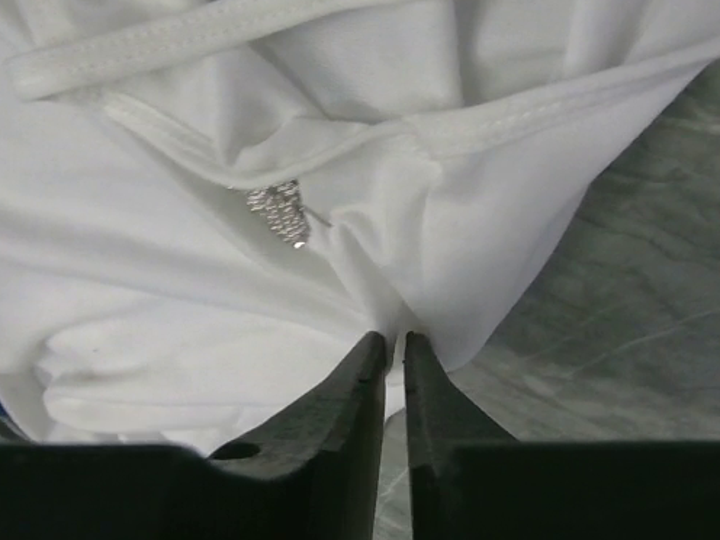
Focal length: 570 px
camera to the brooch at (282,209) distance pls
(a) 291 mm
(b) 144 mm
(b)
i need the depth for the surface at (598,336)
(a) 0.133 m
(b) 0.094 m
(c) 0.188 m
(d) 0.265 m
(a)
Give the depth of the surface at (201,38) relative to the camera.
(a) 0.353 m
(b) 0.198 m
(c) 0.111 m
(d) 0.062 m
(c)
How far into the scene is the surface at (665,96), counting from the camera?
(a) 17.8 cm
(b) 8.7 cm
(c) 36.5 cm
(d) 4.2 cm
(b)
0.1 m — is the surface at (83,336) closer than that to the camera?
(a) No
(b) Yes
(a)
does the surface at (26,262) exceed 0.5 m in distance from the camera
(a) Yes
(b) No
(b)
